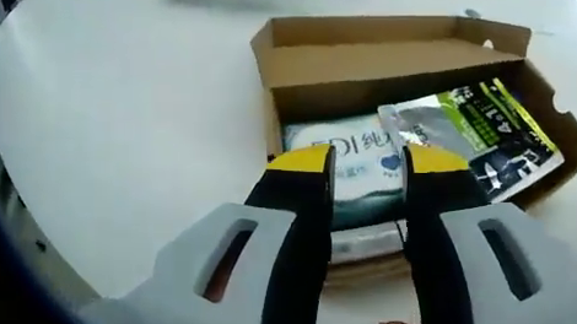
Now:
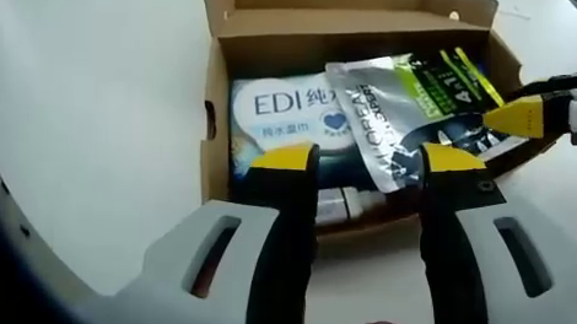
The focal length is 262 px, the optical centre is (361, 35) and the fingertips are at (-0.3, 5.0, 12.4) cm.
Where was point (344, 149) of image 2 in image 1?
[400, 188]
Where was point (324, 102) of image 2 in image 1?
[380, 145]
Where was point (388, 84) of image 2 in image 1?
[437, 122]
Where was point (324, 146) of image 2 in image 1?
[383, 185]
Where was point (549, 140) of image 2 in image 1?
out of view
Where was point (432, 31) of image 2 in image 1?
[474, 66]
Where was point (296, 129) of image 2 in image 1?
[355, 172]
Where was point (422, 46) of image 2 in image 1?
[463, 79]
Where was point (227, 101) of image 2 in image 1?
[282, 147]
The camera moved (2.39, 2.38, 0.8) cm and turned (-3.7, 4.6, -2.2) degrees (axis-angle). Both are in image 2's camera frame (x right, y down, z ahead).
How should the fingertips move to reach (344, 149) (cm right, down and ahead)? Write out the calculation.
Same point in image 1: (400, 188)
Lens distortion: too large to triangulate
Depth by eye ≈ 16.9 cm
Right of the camera ≈ -1.2 cm
Down from the camera ≈ 7.9 cm
From the fingertips = (right, down, depth) - fingertips = (-1.2, 7.9, 16.9) - (-0.3, 5.0, 12.4) = (-0.9, 2.9, 4.5) cm
Is that point where the fingertips would close? no
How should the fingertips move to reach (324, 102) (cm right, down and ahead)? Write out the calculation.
Same point in image 1: (380, 145)
Lens distortion: small
Corrected for the turn = (380, 145) rotated by (3.7, -4.6, 2.2) degrees = (355, 126)
Parallax in x = 355 - 324 = 31 px
Pixels from centre = 355 - 361 = -6 px
Depth = (focal length · move right - pixels from centre · move ahead) / parallax = (262 · 2.39 - (-6) · 0.8) / 31 = (626.18 - (-4.8)) / 31 = 630.98 / 31 = 20.4 cm
Right of the camera ≈ -2.9 cm
Down from the camera ≈ 5.4 cm
From the fingertips = (right, down, depth) - fingertips = (-2.9, 5.4, 20.4) - (-0.3, 5.0, 12.4) = (-2.6, 0.4, 8.0) cm
Is that point where the fingertips would close? no
